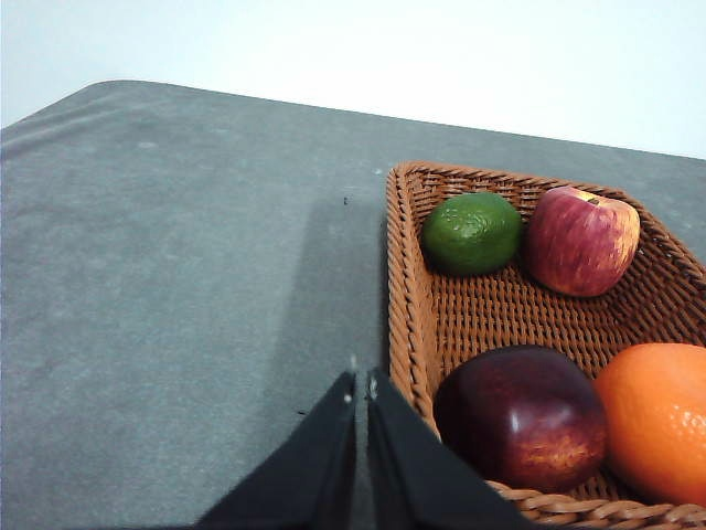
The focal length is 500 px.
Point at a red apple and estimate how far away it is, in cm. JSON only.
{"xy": [581, 236], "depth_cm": 32.5}
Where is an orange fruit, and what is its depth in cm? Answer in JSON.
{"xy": [651, 389], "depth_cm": 21.3}
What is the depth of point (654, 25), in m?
0.640
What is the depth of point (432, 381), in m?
0.262
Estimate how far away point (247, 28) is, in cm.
66.1
